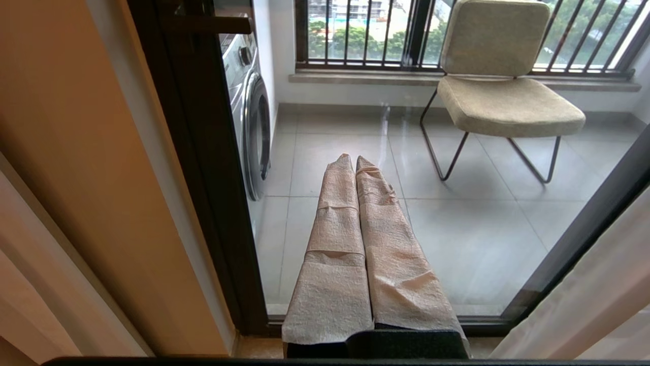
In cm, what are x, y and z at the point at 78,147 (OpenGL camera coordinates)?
(-36.7, 7.2, -49.2)

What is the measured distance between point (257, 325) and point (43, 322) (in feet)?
1.857

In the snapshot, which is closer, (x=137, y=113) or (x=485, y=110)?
(x=137, y=113)

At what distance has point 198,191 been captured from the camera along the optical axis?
0.657 meters

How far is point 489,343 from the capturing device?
1.151 metres

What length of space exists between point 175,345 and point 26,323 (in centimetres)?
38.3

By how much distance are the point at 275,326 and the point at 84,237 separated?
639 mm

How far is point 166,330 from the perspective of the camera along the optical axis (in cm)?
85.0

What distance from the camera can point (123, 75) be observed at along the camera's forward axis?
17.47 inches

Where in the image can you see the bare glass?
(482, 229)

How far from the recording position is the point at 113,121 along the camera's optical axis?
46.7cm

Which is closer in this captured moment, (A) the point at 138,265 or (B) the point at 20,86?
(B) the point at 20,86

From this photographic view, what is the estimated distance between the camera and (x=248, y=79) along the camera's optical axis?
102.6cm

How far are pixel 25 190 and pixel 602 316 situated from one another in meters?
1.047

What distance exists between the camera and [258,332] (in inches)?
42.25

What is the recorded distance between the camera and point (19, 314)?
1.870 ft

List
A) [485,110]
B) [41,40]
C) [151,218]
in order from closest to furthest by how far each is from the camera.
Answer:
[41,40] < [151,218] < [485,110]

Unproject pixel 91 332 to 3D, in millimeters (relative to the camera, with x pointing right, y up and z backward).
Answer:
(-468, -275, -666)
